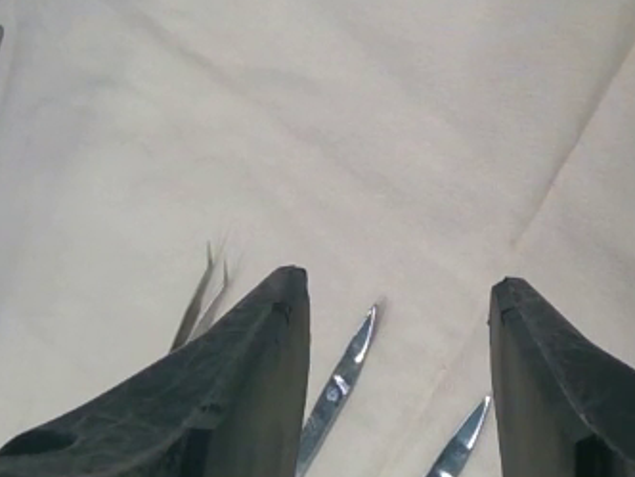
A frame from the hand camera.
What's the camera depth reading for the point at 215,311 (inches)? 14.8 inches
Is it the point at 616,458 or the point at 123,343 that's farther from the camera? The point at 123,343
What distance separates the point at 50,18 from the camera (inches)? 16.8 inches
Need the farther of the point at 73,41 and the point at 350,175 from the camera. The point at 73,41
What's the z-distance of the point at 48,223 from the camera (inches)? 17.5 inches
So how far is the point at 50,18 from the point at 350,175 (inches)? 7.8 inches
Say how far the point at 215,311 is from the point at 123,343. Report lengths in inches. 2.6 inches
